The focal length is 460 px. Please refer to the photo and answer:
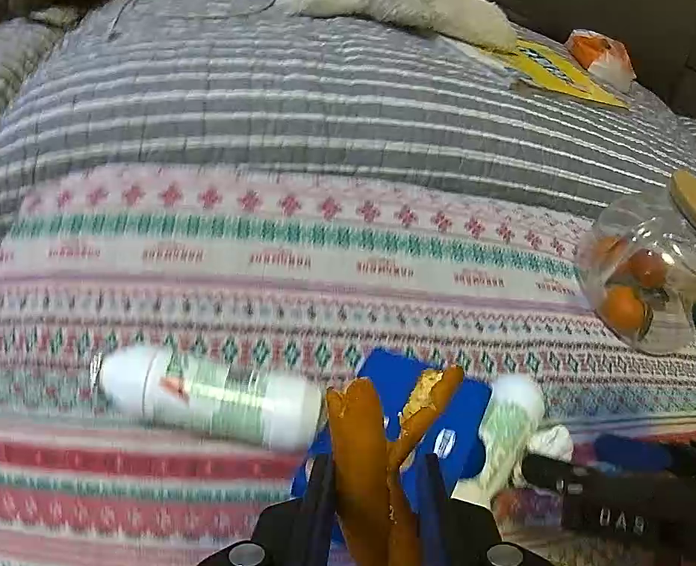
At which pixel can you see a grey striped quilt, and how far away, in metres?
(231, 86), 0.347 metres

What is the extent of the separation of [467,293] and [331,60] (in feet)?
0.795

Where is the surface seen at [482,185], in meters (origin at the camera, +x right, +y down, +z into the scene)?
(0.115, -0.088, 0.387)

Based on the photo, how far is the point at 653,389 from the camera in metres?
0.304

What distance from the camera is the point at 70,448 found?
0.196 metres

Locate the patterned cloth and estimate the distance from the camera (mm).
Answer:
(231, 256), 293 mm

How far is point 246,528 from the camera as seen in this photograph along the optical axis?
0.633ft

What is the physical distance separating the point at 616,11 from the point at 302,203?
0.858m

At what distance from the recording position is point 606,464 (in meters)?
0.242

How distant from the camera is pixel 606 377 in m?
0.299

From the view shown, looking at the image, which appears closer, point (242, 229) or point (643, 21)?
point (242, 229)

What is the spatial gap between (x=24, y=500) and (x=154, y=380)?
0.100 meters

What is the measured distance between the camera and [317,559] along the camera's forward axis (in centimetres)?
7.7

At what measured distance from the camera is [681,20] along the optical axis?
707mm

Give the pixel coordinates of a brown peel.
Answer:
(381, 487)

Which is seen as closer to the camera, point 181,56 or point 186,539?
point 186,539

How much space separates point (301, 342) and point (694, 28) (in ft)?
3.697

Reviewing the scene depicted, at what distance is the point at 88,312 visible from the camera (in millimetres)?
248

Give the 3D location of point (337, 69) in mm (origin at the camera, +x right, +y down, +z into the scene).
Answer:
(-12, -190, 378)

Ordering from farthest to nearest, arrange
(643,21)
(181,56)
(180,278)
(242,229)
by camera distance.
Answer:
(643,21), (181,56), (242,229), (180,278)
